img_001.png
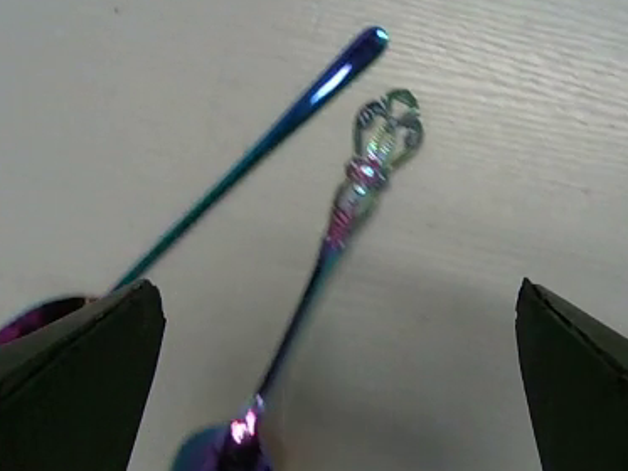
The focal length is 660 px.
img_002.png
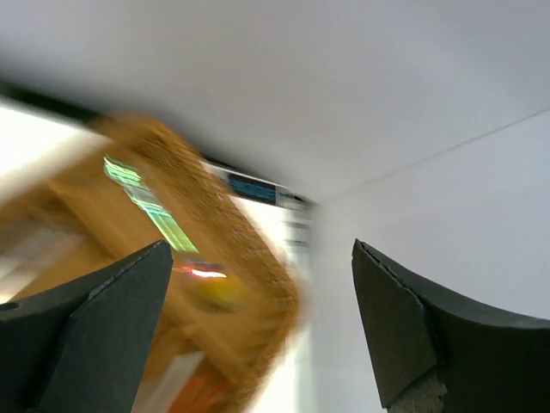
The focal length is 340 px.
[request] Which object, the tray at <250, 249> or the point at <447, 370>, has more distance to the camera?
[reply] the tray at <250, 249>
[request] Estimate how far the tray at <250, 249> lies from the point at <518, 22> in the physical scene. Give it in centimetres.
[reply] 32.2 cm
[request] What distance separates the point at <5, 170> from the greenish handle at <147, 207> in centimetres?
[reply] 13.4 cm
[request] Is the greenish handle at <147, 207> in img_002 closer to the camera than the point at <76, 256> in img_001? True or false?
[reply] false
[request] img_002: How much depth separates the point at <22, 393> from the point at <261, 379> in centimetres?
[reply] 27.9 cm
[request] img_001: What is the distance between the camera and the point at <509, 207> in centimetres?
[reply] 24.1 cm
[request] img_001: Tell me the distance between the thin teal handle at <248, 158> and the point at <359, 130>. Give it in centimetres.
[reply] 4.5 cm
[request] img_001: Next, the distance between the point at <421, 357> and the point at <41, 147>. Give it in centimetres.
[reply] 17.6 cm
